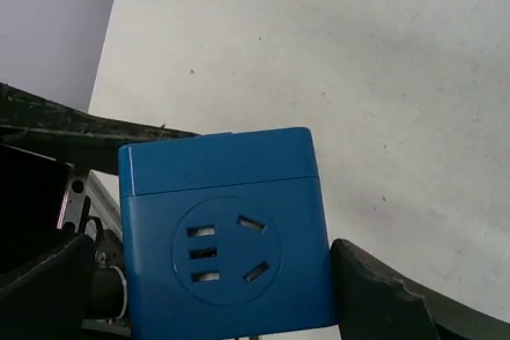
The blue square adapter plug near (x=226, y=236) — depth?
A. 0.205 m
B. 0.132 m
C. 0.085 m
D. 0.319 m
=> B.
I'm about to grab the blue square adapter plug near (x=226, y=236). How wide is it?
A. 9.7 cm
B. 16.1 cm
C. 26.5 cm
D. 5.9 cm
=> D.
